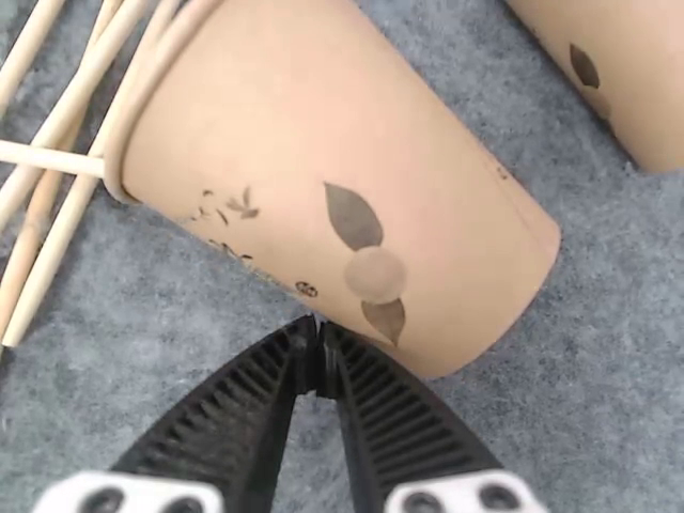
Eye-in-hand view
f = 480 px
Let me know the depth of the point at (185, 39). Tell me briefly. Close to 0.093 m.
From the point at (185, 39), how far is the point at (182, 491)? Tell me briefly. Just about 0.080 m.
i need the depth for the point at (182, 491)
Tell me briefly. About 0.072 m.
How far away from the viewer does the point at (528, 448) sit? Tell me briefly. About 0.149 m.
Between the point at (534, 324) and the point at (429, 412), which is nearer the lens? Tell me briefly. The point at (429, 412), by the look of it.
Please report the distance between the lens and the point at (258, 282). Tell me briefly. I'd say 0.149 m.
How far back from the lens is the point at (2, 353)? Tell me briefly. Somewhere near 0.134 m.
